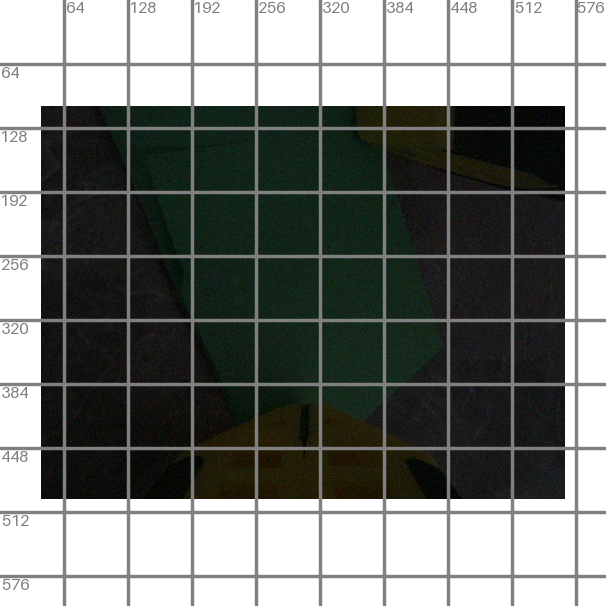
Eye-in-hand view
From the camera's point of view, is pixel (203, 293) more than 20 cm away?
no
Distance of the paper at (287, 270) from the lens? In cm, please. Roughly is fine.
9 cm
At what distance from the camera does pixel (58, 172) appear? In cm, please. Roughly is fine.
7 cm
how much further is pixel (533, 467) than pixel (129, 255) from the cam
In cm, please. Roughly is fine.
11 cm
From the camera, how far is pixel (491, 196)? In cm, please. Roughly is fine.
17 cm
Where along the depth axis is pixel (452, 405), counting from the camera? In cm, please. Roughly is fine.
14 cm
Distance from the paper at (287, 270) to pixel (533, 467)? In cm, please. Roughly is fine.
20 cm
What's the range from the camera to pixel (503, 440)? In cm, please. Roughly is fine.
17 cm
